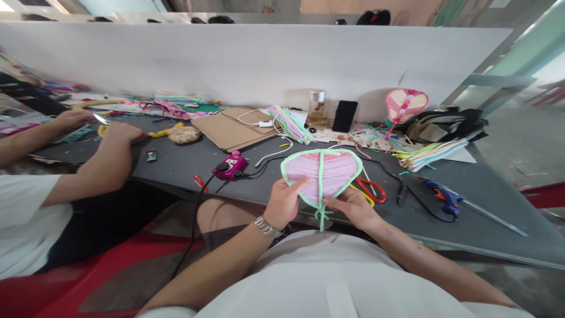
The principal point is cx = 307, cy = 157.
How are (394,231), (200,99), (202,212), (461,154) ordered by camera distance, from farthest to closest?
(200,99) > (461,154) > (202,212) > (394,231)

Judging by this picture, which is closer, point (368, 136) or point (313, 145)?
point (313, 145)

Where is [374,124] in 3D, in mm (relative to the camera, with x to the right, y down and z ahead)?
(306, -201, 656)

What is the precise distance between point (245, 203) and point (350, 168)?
1.118ft

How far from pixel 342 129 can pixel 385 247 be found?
531 mm

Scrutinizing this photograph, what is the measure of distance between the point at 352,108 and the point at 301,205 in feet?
1.758

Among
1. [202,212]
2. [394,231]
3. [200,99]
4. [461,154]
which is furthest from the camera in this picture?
[200,99]

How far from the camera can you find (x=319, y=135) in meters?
0.612

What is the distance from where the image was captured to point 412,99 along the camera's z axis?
1.752ft

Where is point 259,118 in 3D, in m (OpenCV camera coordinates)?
(-0.230, -0.253, 0.686)

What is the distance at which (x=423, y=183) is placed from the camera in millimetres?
443

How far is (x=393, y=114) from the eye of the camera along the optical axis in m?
0.563

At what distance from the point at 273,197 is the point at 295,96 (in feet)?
2.212

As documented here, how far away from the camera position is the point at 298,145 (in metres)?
0.567

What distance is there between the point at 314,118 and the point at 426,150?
466 millimetres

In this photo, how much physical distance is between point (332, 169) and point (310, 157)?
5.4 cm

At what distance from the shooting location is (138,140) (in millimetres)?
529

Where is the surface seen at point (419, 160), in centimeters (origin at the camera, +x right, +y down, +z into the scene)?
(36.6, 0.9, 47.0)

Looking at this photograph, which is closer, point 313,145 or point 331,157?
point 331,157

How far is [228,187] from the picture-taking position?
41.8cm

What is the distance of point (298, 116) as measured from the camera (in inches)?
27.30

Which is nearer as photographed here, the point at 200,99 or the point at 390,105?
the point at 390,105

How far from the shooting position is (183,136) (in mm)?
540
